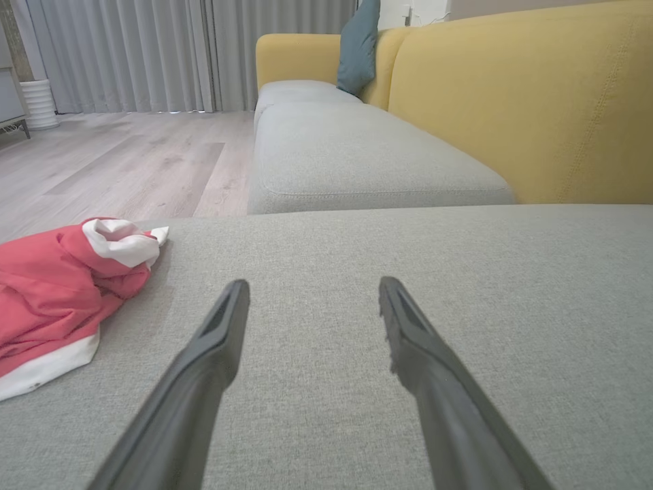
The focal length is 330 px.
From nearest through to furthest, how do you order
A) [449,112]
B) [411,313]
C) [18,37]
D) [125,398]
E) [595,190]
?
[411,313], [125,398], [595,190], [449,112], [18,37]

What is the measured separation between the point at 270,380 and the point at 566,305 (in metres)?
0.259

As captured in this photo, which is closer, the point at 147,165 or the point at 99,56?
the point at 147,165

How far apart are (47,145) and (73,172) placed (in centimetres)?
78.9

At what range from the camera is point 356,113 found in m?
1.278

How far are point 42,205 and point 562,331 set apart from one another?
70.30 inches

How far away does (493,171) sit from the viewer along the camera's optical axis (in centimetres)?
79.1

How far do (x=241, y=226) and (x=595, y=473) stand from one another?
0.396 metres

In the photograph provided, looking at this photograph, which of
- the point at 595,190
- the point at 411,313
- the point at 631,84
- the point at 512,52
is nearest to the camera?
the point at 411,313

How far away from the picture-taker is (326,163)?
2.347 ft

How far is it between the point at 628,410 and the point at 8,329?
41.9 centimetres

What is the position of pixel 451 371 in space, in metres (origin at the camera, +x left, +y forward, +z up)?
(-0.026, 0.070, -0.027)

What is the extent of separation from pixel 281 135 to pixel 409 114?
64.5 centimetres

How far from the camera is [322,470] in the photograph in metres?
0.176

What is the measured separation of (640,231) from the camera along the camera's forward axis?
0.431 metres

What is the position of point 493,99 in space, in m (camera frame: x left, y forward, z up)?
(-0.414, 0.846, 0.360)

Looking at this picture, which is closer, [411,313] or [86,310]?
[411,313]

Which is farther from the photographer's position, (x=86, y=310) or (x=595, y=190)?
(x=595, y=190)

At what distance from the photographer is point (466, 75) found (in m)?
0.970

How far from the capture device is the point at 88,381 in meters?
0.215

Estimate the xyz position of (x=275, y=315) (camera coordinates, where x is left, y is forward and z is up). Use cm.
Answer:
(4.3, 27.3, -5.9)

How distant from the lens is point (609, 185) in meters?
0.655

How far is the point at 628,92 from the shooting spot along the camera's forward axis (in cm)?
57.5
